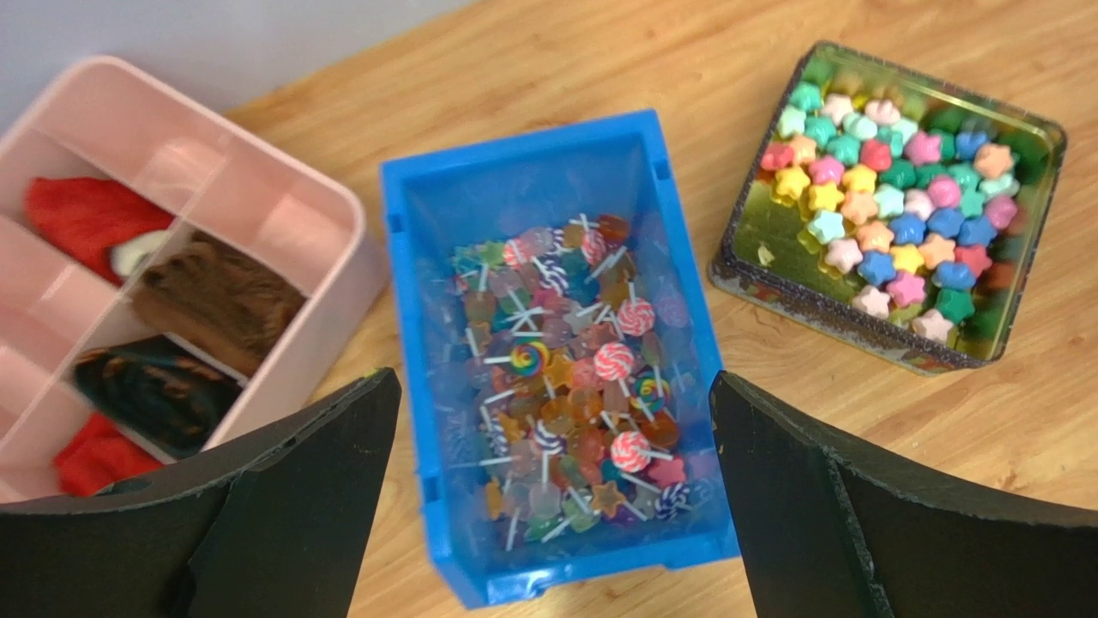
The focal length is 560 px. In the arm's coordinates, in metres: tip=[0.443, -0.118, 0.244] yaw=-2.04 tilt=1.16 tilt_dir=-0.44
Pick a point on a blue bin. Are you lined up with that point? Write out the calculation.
Blue bin: pixel (470, 194)
Spot straight below the gripper: (579, 438)
Gap right in the image ≈ -0.061 m
Gap up in the image ≈ 0.136 m
Image right, in the arm's axes = (cos(yaw), sin(yaw)) = (cos(-2.04), sin(-2.04)) = (-0.452, -0.892)
Image up, in the arm's axes = (-sin(yaw), cos(yaw)) = (0.892, -0.452)
Move = gap right · image right + gap up · image up = -0.061 · (-0.452, -0.892) + 0.136 · (0.892, -0.452) = (0.149, -0.007) m
Goal = tip + move = (0.443, -0.118) + (0.149, -0.007) = (0.592, -0.125) m
Distance to move = √(0.149² + (-0.007)²) = 0.149 m
Lined up (within 0.02 m)? 0.149 ≥ 0.02, so no
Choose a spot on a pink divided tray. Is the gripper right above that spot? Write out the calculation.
Pink divided tray: pixel (108, 127)
Spot straight below the gripper: (579, 438)
Gap right in the image ≈ -0.323 m
Gap up in the image ≈ 0.205 m
Image right, in the arm's axes = (cos(yaw), sin(yaw)) = (cos(-2.04), sin(-2.04)) = (-0.452, -0.892)
Image up, in the arm's axes = (-sin(yaw), cos(yaw)) = (0.892, -0.452)
Move = gap right · image right + gap up · image up = -0.323 · (-0.452, -0.892) + 0.205 · (0.892, -0.452) = (0.329, 0.195) m
Goal = tip + move = (0.443, -0.118) + (0.329, 0.195) = (0.772, 0.077) m
Distance to move = √(0.329² + 0.195²) = 0.382 m
Lined up (within 0.02 m)? 0.382 ≥ 0.02, so no
